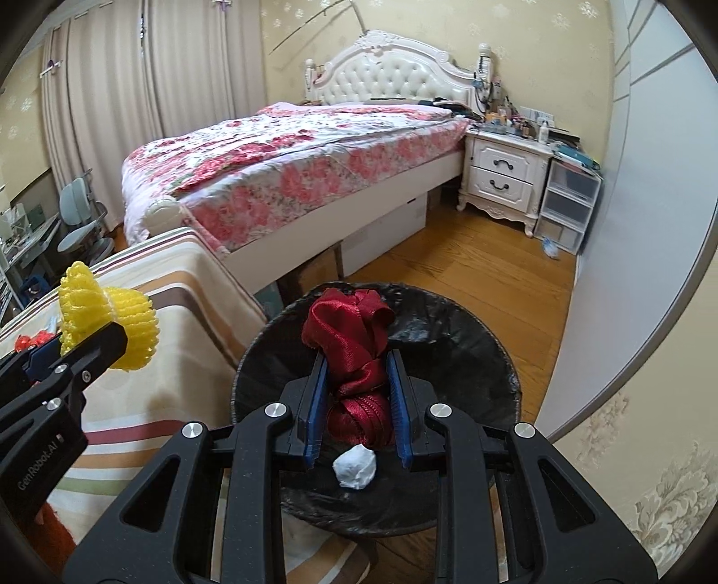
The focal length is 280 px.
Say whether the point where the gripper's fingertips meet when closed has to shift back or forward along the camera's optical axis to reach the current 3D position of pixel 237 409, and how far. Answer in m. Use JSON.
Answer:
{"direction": "forward", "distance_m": 0.082}

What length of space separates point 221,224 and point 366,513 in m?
0.672

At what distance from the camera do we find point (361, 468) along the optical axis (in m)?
0.256

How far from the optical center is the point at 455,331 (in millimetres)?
293

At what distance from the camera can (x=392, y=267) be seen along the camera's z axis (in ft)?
4.194

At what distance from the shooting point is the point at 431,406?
0.258ft

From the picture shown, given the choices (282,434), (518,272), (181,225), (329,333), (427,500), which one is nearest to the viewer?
(282,434)

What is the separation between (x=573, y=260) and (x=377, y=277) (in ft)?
3.870

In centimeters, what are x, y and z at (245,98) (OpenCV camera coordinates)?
(-126.3, -211.3, 232.7)

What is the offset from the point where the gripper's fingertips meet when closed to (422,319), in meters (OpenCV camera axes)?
(0.072, -0.003, 0.186)

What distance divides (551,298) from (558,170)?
74.9 centimetres

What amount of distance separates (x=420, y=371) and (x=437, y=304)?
0.268 feet

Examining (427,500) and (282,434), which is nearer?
(282,434)

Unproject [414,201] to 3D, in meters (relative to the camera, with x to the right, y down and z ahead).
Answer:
(0.276, -0.448, 1.341)

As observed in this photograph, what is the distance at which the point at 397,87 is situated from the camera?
1750 mm

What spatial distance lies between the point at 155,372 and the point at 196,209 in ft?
1.692

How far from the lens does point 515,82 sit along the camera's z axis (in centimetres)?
124.8

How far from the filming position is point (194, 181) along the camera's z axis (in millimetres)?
555

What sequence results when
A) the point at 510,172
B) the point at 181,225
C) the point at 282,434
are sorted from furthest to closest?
1. the point at 510,172
2. the point at 181,225
3. the point at 282,434

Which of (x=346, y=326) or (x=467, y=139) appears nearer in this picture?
(x=346, y=326)

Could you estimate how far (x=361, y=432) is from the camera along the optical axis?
96 millimetres

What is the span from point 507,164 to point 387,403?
1647 millimetres

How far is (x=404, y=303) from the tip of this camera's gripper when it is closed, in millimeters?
202

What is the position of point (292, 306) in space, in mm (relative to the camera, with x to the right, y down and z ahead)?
(-76, 18, 306)

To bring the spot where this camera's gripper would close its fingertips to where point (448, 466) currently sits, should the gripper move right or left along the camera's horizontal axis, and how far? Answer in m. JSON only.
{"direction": "right", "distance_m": 0.021}

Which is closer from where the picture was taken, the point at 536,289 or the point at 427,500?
the point at 427,500

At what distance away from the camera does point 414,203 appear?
4.432ft
